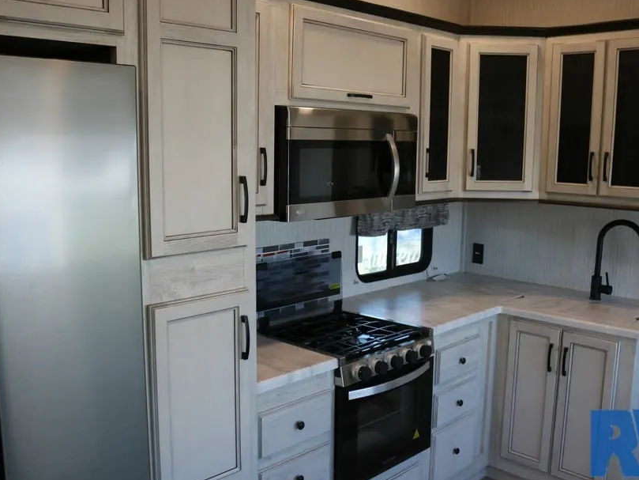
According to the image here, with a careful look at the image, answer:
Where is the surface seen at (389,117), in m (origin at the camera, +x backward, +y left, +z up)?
(-2.86, -0.30, 0.53)

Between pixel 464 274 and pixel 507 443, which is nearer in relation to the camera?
pixel 507 443

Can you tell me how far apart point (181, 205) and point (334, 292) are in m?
1.48

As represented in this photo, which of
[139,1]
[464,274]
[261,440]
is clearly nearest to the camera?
[139,1]

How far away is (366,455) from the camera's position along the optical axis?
8.64 ft

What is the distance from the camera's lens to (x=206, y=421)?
6.68 feet

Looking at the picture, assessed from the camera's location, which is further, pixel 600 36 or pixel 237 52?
pixel 600 36

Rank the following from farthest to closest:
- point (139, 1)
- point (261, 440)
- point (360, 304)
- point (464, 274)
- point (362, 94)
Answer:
1. point (464, 274)
2. point (360, 304)
3. point (362, 94)
4. point (261, 440)
5. point (139, 1)

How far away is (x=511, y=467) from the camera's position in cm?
338

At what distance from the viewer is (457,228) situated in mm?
4027

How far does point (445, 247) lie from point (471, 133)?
86cm

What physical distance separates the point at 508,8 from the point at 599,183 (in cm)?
121

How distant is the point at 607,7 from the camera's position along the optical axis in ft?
11.1

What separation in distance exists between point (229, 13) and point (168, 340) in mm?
981

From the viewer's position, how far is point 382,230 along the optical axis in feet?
11.2

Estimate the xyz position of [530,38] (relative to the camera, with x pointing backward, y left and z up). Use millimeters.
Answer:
(-3283, -1045, 998)

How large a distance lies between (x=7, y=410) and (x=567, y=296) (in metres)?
2.83

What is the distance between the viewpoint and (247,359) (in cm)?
212

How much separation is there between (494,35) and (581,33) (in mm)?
405

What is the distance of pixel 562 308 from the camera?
10.7ft

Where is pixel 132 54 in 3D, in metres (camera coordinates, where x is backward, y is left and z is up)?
(-1.75, 0.50, 0.49)

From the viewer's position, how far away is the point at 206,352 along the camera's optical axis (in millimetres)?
2010

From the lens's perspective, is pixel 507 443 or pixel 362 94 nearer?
pixel 362 94
